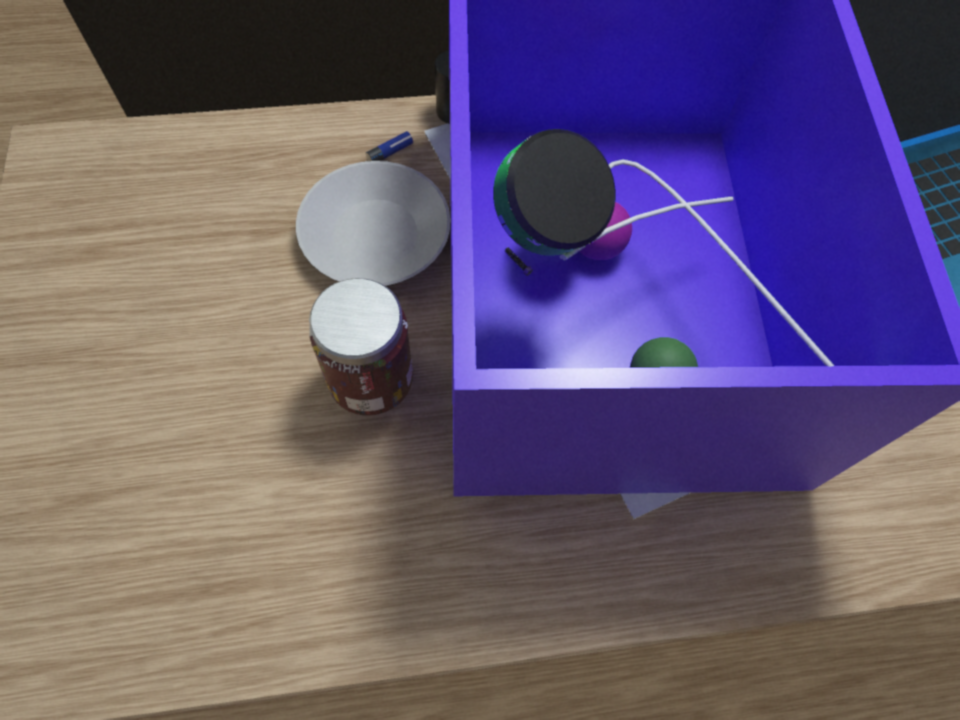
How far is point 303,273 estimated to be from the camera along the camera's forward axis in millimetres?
684

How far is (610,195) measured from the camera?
0.516 metres

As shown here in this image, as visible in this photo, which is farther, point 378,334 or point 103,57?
point 103,57

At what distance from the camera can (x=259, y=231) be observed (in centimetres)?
70.3

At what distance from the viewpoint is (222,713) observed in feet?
4.357

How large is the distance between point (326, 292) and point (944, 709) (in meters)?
1.479

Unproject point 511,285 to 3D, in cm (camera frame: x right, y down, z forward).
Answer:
(3.0, -7.0, 68.0)

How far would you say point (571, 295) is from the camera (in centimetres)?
67.7

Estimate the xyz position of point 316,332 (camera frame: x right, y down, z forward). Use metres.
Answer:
(-0.120, -0.020, 0.531)

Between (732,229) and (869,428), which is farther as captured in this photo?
(732,229)

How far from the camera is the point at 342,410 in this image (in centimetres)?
62.5

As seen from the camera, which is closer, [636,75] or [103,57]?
[636,75]

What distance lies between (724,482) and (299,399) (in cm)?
36.1

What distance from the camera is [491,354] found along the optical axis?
2.124ft

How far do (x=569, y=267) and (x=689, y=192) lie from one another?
15.8 centimetres

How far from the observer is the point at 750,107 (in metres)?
0.694

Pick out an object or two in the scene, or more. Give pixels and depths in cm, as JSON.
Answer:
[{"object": "battery", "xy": [390, 147], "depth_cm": 73.8}, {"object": "jar", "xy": [362, 345], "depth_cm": 52.7}]

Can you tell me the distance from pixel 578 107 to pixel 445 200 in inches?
6.73
